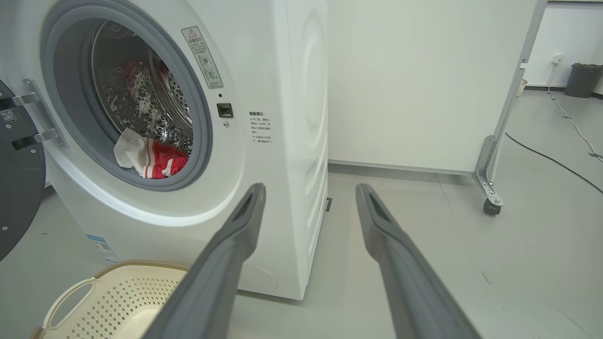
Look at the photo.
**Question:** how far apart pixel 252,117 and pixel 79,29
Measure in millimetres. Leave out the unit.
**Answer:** 324

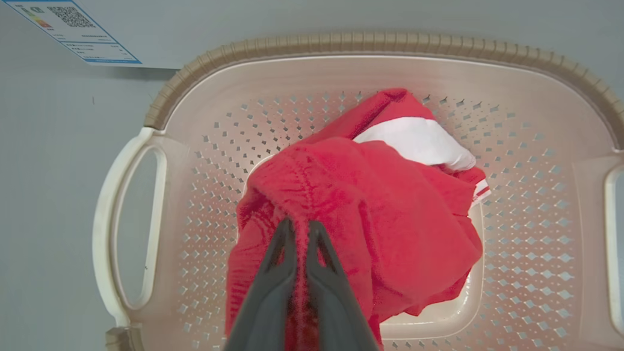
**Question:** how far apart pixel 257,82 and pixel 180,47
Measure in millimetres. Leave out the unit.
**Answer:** 99

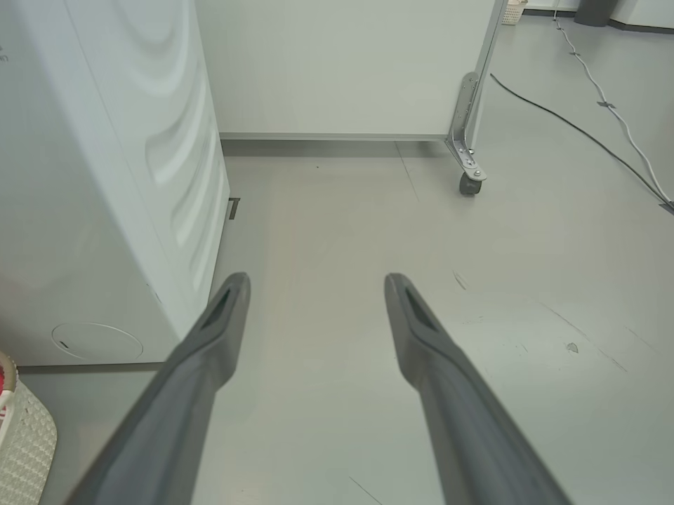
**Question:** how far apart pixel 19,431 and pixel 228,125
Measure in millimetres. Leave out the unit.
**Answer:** 747

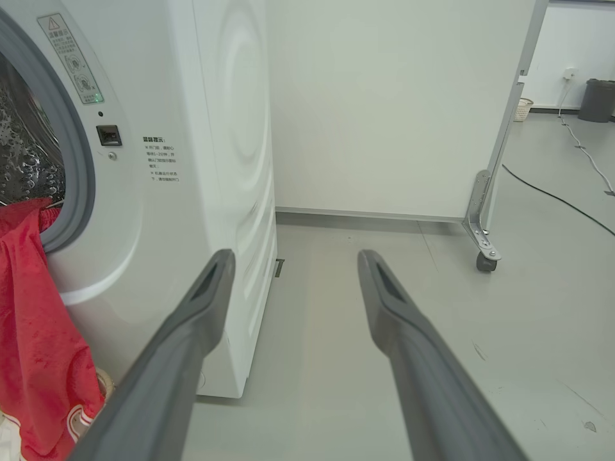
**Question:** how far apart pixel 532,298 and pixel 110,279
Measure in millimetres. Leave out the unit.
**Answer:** 904

